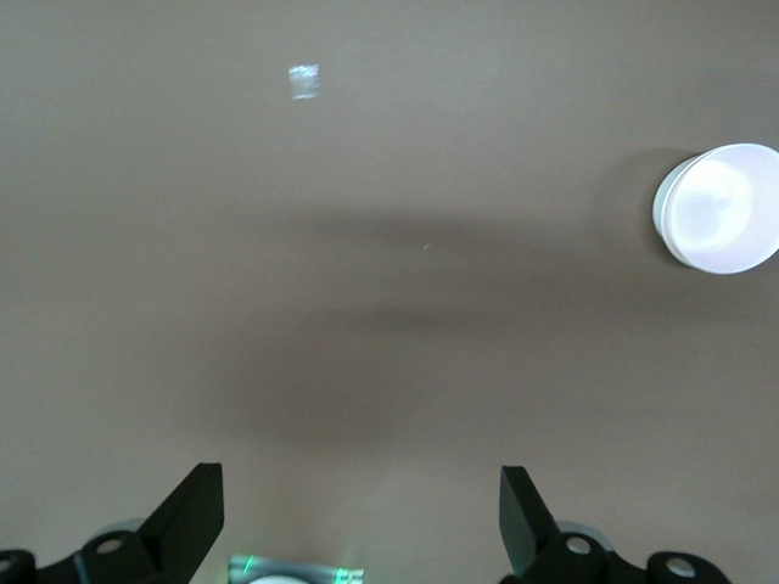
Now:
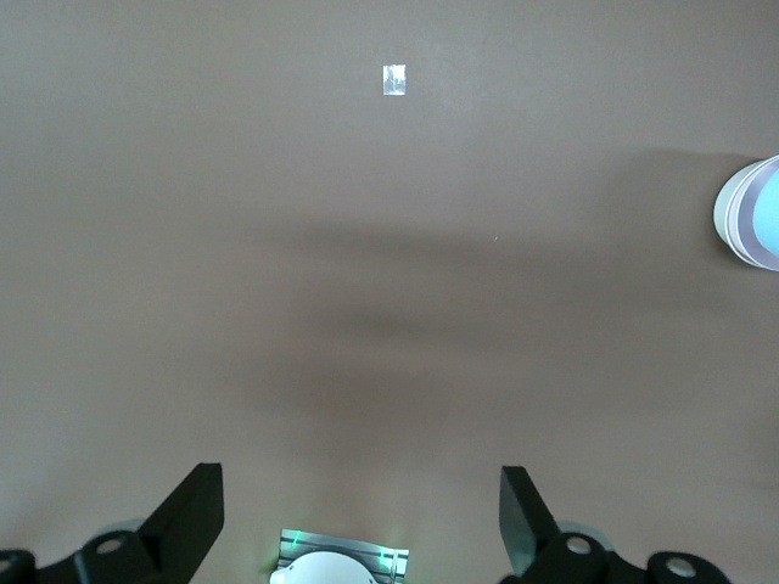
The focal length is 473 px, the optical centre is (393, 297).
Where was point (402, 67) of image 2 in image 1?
[314, 66]
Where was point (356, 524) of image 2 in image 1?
[307, 546]
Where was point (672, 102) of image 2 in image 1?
[602, 94]
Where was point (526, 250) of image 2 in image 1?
[460, 256]
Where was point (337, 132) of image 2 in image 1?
[250, 139]
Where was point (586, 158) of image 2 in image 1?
[515, 157]
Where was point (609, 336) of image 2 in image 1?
[553, 342]
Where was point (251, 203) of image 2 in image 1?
[166, 218]
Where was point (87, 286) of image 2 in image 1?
[0, 312]
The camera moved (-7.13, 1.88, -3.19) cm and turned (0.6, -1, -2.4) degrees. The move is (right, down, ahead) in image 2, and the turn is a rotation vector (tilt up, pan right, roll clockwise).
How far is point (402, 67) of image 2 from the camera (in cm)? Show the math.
In image 1: (314, 66)
Lens distortion: small
Corrected for the turn = (314, 66) rotated by (-0.6, 1, 2.4) degrees = (332, 70)
Parallax in x = 332 - 402 = -70 px
Pixels from centre = 332 - 393 = -61 px
Depth = (focal length · move right - pixels from centre · move ahead) / parallax = (473 · (-7.13) - (-61) · (-3.19)) / (-70) = (-3372.49 - 194.59) / (-70) = -3567.08 / (-70) = 51.0 cm
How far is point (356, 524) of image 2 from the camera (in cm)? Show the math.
In image 1: (307, 546)
Lens distortion: small
Corrected for the turn = (307, 546) rotated by (-0.6, 1, 2.4) degrees = (305, 548)
Parallax in x = 305 - 356 = -51 px
Pixels from centre = 305 - 393 = -88 px
Depth = (focal length · move right - pixels from centre · move ahead) / parallax = (473 · (-7.13) - (-88) · (-3.19)) / (-51) = (-3372.49 - 280.72) / (-51) = -3653.21 / (-51) = 71.6 cm
